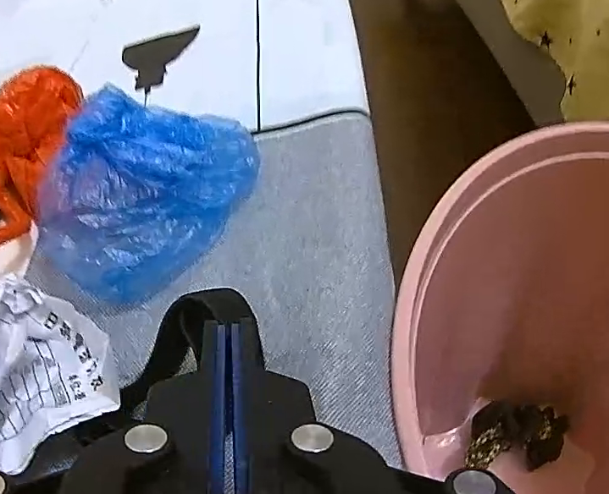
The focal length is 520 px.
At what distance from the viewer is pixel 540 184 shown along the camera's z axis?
0.246 meters

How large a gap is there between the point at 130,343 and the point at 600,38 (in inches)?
15.27

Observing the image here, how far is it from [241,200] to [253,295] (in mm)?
47

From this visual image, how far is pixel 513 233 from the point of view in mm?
257

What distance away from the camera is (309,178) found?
223mm

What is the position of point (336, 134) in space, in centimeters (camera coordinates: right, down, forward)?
(1.5, -5.1, 23.7)

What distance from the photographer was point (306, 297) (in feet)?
0.613

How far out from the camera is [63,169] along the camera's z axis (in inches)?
7.41

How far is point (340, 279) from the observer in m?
0.190

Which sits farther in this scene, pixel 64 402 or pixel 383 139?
pixel 383 139

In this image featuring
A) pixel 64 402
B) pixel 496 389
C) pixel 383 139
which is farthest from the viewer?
pixel 383 139

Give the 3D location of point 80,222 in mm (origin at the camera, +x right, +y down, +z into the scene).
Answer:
(-84, -9, 182)

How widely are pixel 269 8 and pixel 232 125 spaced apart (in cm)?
14.3

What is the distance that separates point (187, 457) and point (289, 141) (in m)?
0.182

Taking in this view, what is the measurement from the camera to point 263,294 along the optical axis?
19.0cm

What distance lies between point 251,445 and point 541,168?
21.7 centimetres

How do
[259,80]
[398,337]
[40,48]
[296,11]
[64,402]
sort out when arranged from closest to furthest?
1. [64,402]
2. [398,337]
3. [259,80]
4. [296,11]
5. [40,48]

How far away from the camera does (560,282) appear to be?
30.5 centimetres

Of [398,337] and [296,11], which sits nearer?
[398,337]

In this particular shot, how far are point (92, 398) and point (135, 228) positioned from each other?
6.7cm

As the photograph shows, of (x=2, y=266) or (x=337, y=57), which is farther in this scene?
(x=337, y=57)

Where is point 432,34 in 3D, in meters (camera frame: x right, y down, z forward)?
(0.272, -0.425, 0.980)

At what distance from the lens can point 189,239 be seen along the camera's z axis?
19.9 cm
